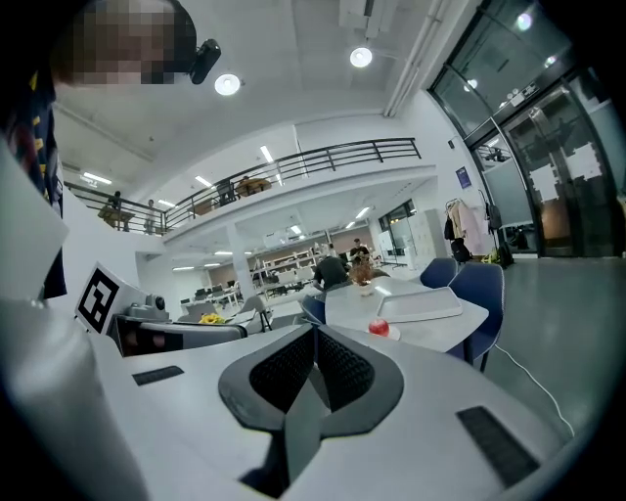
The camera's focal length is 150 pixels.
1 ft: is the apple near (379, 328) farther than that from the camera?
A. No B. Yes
B
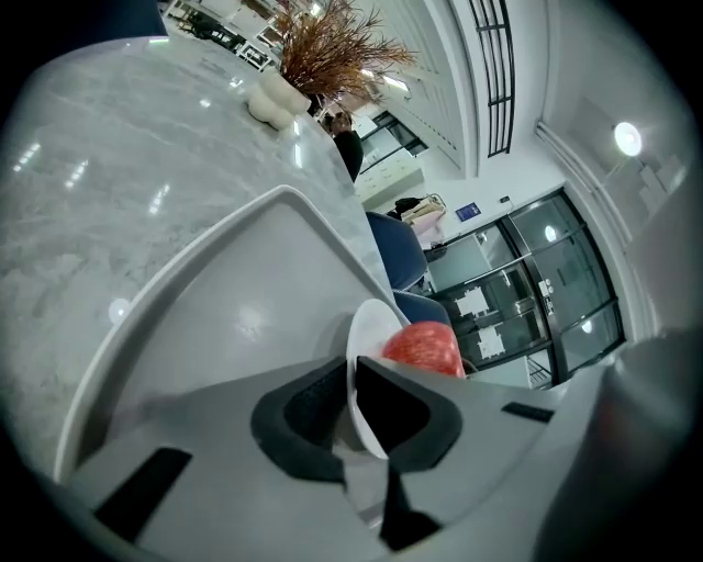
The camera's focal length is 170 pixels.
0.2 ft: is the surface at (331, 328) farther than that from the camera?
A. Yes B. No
A
